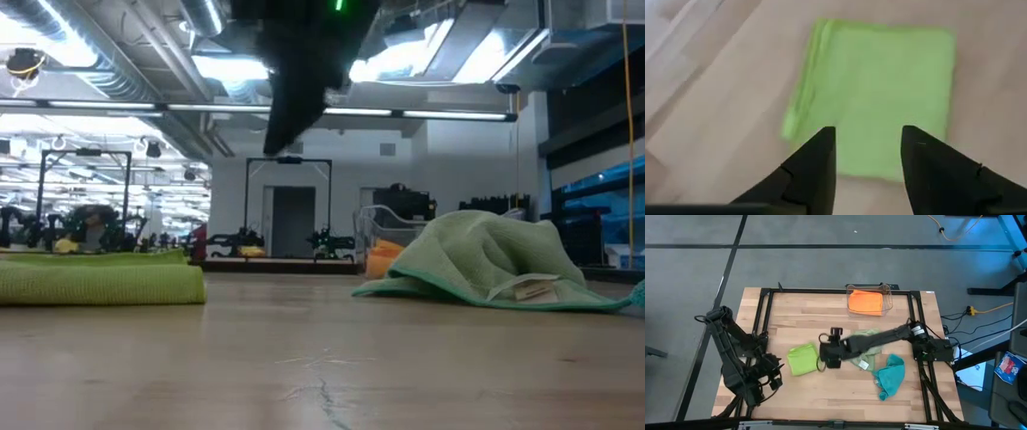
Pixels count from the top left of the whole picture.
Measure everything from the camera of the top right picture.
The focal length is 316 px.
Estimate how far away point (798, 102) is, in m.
0.325
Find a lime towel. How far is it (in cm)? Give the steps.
Location: (876, 94)
Endpoints: (797, 90), (949, 108)
Apparent size = √((949 - 797)² + (108 - 90)²) = 153 px
True size ≈ 15.2 cm
Depth = focal length · true size / apparent size = 316 · 15.2 / 153 = 31.4 cm
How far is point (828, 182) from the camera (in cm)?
8.2
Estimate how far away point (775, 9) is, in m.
0.380
